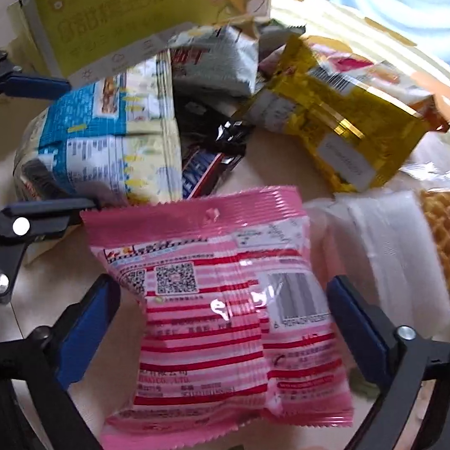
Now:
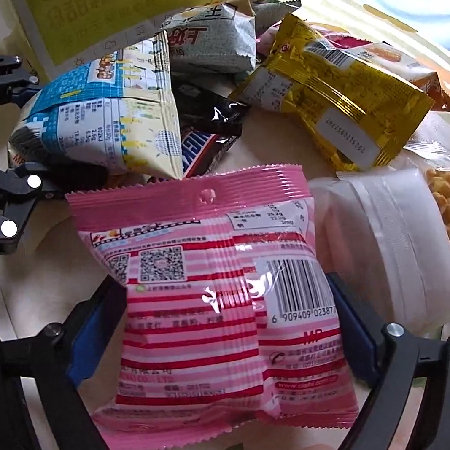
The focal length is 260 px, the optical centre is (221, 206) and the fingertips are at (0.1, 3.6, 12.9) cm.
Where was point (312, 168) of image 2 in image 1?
[313, 188]
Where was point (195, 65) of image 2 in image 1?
[196, 86]
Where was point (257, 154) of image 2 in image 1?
[260, 172]
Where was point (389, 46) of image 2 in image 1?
[388, 66]
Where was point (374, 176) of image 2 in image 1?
[369, 198]
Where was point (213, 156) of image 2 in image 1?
[218, 175]
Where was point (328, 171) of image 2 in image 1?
[327, 191]
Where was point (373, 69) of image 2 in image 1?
[372, 95]
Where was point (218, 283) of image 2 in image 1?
[227, 294]
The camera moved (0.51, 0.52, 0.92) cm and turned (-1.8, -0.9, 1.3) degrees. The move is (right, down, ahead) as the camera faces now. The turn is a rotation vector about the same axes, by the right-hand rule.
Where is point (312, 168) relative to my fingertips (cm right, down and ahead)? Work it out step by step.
In image 1: (313, 188)
Lens distortion: small
With the camera's turn undone = (313, 188) rotated by (1.8, 0.9, -1.3) degrees = (317, 177)
Shift in y = 177 - 168 = 9 px, too small to triangulate
Depth ≈ 15.4 cm
Right of the camera ≈ 5.7 cm
Down from the camera ≈ -2.4 cm
From the fingertips = (right, down, depth) - fingertips = (5.7, -2.4, 15.4) - (0.1, 3.6, 12.9) = (5.6, -6.0, 2.5) cm
Is that point where the fingertips would close? no
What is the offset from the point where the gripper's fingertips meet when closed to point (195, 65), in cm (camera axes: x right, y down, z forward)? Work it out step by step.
In image 1: (196, 86)
Lens distortion: too large to triangulate
Depth ≈ 14.4 cm
Right of the camera ≈ -1.6 cm
Down from the camera ≈ -8.7 cm
From the fingertips = (right, down, depth) - fingertips = (-1.6, -8.7, 14.4) - (0.1, 3.6, 12.9) = (-1.7, -12.3, 1.5) cm
Is that point where the fingertips would close? no
